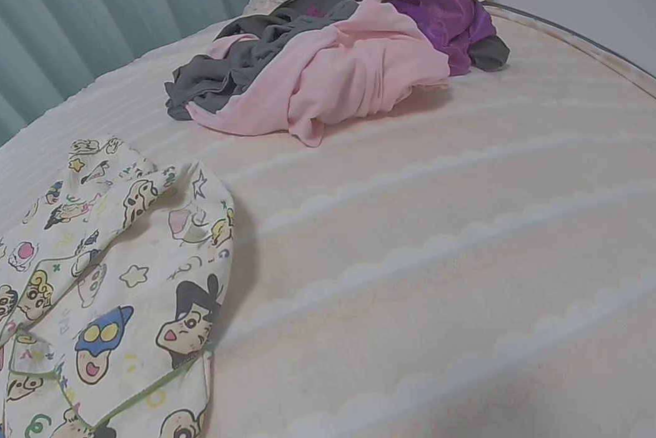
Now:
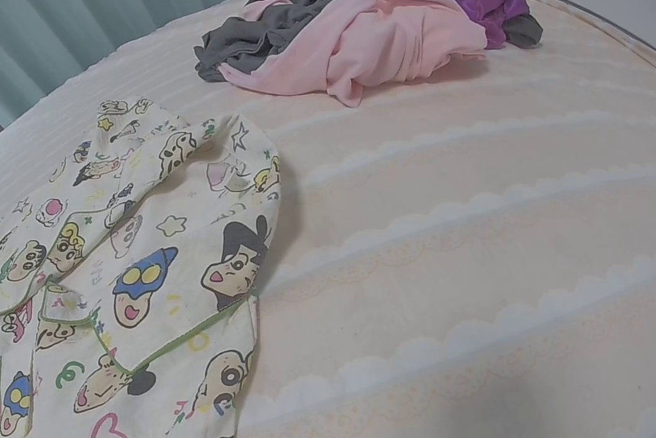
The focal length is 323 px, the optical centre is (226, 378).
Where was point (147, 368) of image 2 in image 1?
[108, 424]
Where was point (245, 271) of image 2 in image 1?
[198, 329]
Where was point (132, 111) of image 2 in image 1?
[103, 151]
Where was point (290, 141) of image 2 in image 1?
[249, 186]
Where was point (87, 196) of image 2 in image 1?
[56, 241]
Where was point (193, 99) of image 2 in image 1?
[162, 138]
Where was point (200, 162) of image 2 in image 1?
[162, 210]
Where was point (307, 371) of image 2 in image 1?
[257, 429]
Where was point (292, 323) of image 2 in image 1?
[244, 379]
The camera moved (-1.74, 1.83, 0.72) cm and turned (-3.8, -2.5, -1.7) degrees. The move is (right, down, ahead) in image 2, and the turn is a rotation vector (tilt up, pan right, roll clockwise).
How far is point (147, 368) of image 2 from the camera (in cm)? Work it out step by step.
Same point in image 1: (108, 424)
Lens distortion: small
With the camera's turn undone = (108, 424) rotated by (3.8, 2.5, 1.7) degrees = (124, 399)
Shift in y = 399 - 368 = 31 px
Pixels from centre = 399 - 378 = 21 px
Depth = (focal length × move down - pixels from centre × move ahead) / shift = (323 × 1.83 - 21 × 0.72) / 31 = (591.09 - 15.12) / 31 = 575.97 / 31 = 18.6 cm
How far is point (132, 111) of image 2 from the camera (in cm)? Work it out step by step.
Same point in image 1: (103, 151)
Lens distortion: too large to triangulate
Estimated depth ≈ 34.2 cm
